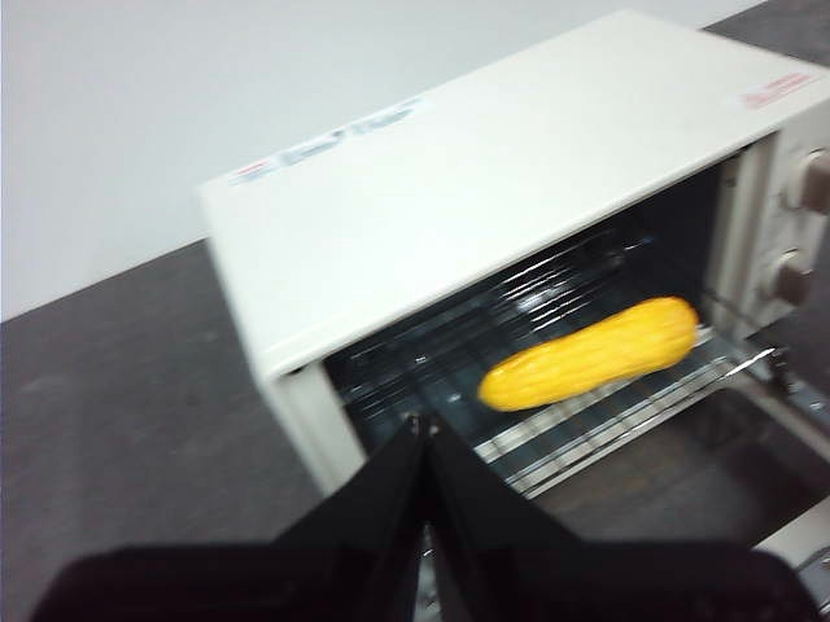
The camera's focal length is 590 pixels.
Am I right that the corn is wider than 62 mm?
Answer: nope
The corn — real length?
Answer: 135 mm
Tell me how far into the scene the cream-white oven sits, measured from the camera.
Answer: 342 mm
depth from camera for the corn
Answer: 341 mm
